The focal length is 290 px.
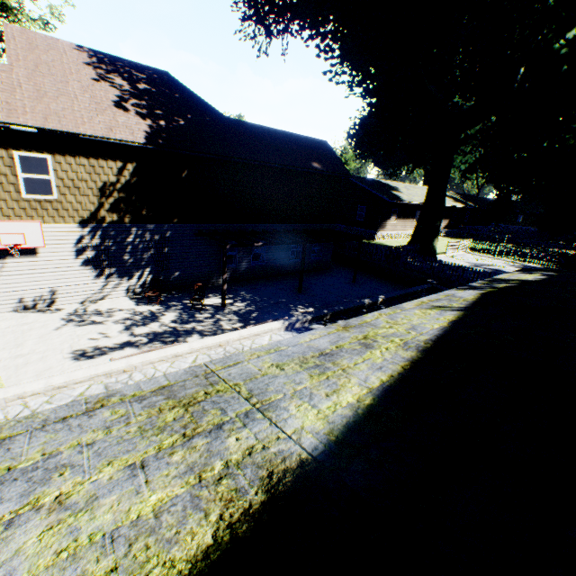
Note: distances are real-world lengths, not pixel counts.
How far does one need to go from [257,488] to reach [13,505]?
114 centimetres

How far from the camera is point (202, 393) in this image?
2.27 m

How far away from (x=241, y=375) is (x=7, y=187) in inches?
528

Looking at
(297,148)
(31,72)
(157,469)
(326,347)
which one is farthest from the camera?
(297,148)

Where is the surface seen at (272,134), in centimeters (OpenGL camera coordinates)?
(-100, 973, -1827)

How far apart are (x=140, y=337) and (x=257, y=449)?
10459 millimetres

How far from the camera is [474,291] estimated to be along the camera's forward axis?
576cm

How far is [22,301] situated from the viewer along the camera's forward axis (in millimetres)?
11773

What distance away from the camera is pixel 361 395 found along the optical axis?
2.16 m

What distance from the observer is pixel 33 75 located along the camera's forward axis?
11602 millimetres

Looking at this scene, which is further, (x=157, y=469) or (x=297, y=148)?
(x=297, y=148)

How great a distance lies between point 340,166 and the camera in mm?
20297

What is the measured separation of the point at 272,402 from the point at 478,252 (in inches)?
1341

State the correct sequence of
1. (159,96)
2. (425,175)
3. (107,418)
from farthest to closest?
1. (425,175)
2. (159,96)
3. (107,418)

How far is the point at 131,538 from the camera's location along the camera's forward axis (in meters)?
1.18

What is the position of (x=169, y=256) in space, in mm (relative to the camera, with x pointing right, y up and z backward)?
(-6071, 1593, -14773)

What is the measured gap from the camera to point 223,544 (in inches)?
45.1

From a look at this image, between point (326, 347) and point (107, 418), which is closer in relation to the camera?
point (107, 418)

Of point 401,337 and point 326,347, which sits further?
point 401,337

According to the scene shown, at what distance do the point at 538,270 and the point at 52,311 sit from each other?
57.3 ft

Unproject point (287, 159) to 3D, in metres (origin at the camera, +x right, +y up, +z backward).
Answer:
(-0.03, 7.73, -17.36)

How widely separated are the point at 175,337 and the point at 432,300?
9040 millimetres

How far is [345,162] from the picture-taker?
53.0m
